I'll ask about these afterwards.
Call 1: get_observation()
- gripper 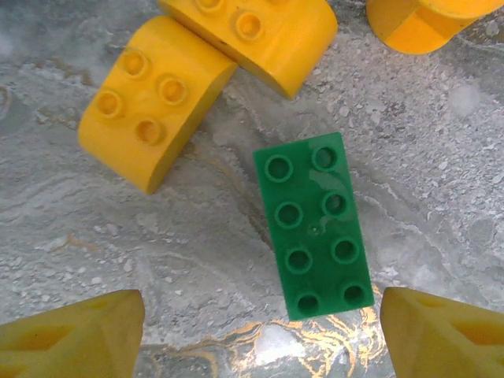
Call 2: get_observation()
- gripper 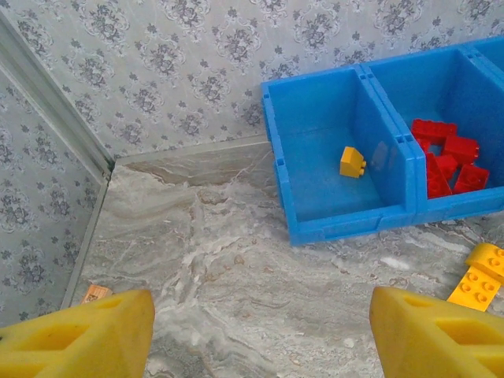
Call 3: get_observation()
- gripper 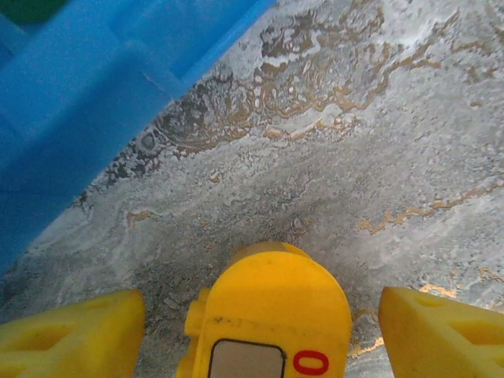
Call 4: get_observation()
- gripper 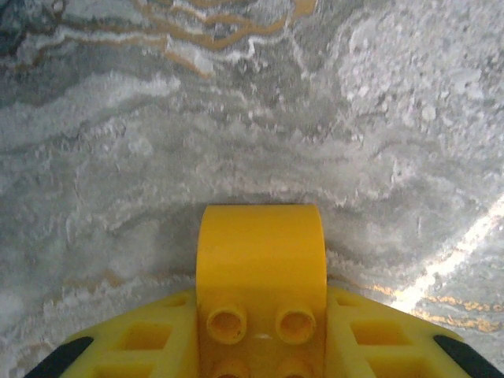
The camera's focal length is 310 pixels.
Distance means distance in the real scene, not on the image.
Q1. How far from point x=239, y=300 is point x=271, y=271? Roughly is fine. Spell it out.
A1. One centimetre.

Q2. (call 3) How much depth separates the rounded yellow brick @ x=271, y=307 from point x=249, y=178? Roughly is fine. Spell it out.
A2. Three centimetres.

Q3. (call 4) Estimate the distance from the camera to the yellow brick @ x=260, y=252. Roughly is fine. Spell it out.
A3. Eight centimetres.

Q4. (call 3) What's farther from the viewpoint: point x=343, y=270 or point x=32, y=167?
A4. Point x=343, y=270.

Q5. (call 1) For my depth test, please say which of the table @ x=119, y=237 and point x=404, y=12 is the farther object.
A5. The table @ x=119, y=237.

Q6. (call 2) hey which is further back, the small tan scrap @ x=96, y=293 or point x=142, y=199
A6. Point x=142, y=199.

